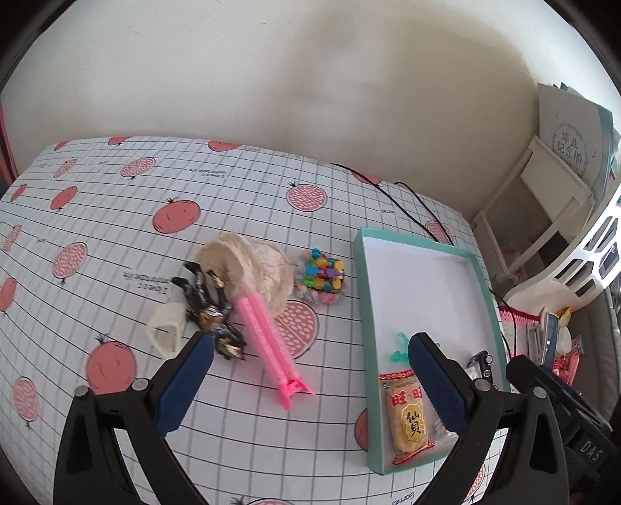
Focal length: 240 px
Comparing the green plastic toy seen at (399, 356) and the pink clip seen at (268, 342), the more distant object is the green plastic toy.
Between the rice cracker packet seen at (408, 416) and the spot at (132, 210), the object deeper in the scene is the spot at (132, 210).
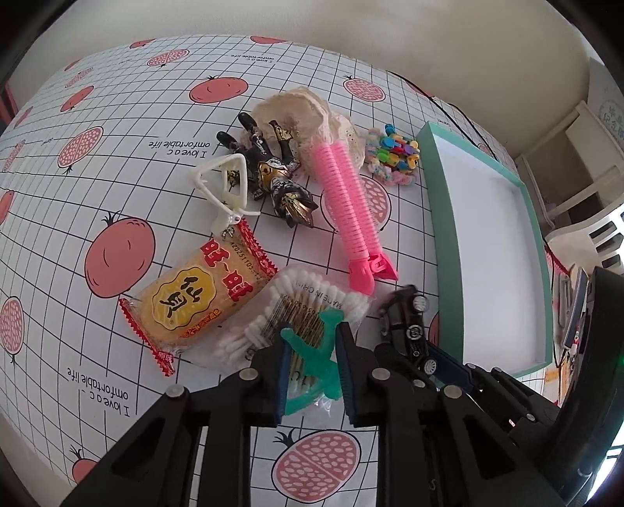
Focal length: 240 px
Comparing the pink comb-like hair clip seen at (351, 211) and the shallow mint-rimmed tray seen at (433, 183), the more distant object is the shallow mint-rimmed tray.
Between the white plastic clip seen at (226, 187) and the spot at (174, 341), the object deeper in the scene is the white plastic clip seen at (226, 187).
